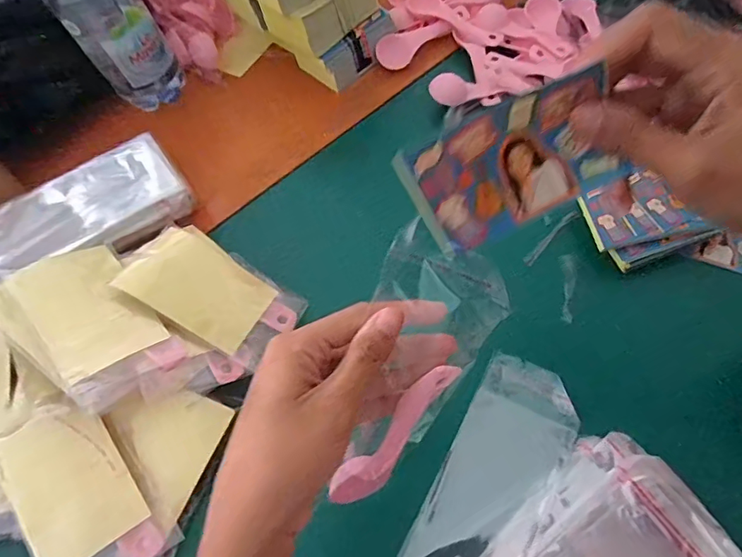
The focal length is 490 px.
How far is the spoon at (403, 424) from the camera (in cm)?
26.4
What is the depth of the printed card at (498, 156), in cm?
21.4
